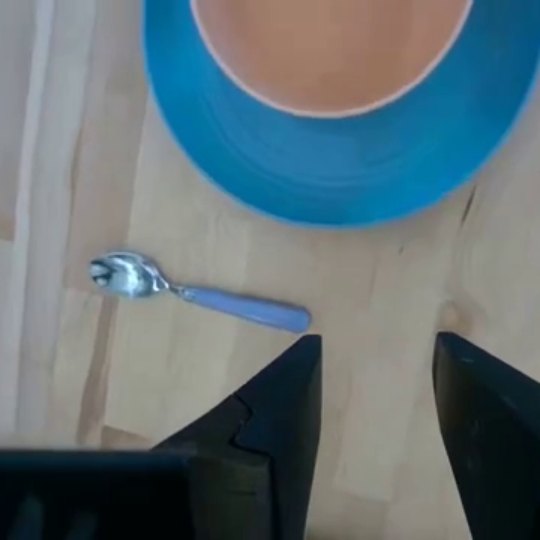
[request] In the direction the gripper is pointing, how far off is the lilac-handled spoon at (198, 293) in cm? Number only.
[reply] 24.0
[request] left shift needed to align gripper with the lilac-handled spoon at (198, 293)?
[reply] yes
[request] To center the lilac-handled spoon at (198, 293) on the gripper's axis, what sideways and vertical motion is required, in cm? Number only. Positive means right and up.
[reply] -10.4, -8.1
